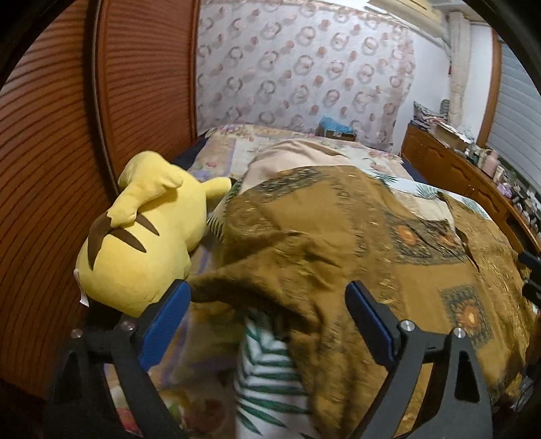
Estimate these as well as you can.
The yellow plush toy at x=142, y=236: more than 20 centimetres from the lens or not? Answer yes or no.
yes

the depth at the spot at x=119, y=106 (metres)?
I'd estimate 0.426 metres.

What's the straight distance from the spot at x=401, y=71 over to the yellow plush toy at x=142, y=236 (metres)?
They're about 2.490 metres apart.

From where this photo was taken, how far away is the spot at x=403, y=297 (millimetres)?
It's about 168 millimetres away.

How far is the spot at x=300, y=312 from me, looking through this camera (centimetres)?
13.5 centimetres from the camera.

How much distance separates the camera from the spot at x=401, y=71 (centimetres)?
Around 137.2 centimetres.

